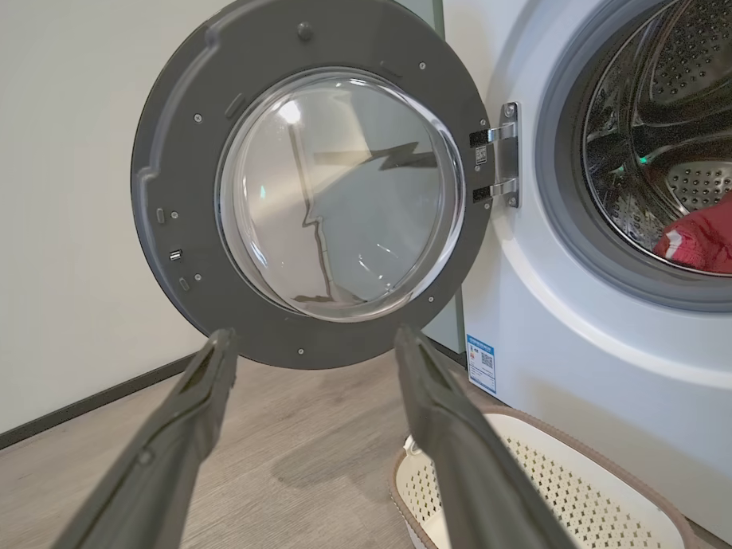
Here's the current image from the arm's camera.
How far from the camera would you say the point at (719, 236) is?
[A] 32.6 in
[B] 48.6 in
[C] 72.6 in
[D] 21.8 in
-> [D]
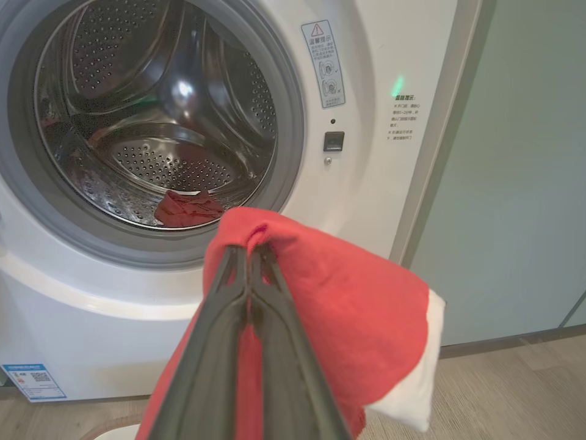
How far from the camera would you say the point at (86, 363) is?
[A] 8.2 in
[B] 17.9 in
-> [B]
